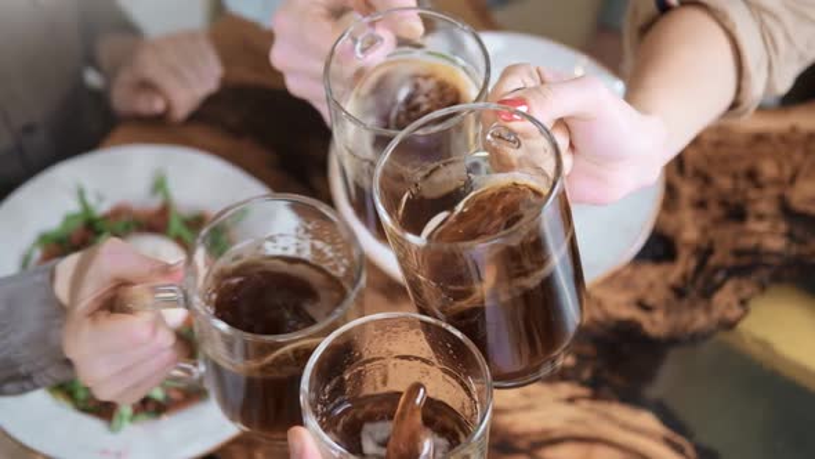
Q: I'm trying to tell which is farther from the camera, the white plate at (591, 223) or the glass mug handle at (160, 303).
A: The white plate lies farther out.
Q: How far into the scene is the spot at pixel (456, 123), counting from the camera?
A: Roughly 31.1 inches from the viewpoint.
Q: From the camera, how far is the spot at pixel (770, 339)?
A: 38.2 inches or so.
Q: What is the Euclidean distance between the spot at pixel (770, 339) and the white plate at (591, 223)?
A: Just about 5.9 inches.
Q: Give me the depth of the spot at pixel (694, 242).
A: Approximately 40.1 inches.
